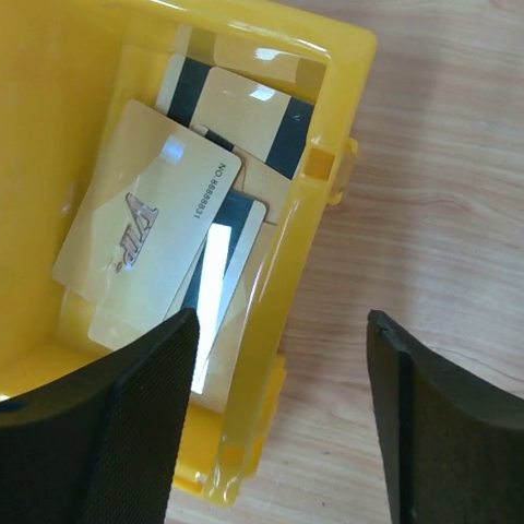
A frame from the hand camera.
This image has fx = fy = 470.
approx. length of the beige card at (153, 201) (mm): 84
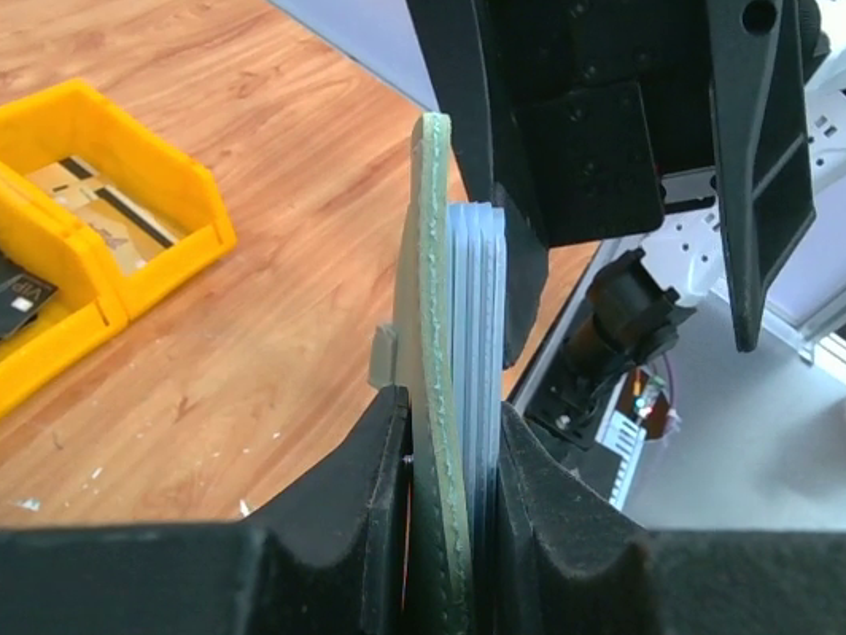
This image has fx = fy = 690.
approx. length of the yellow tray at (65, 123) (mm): 187
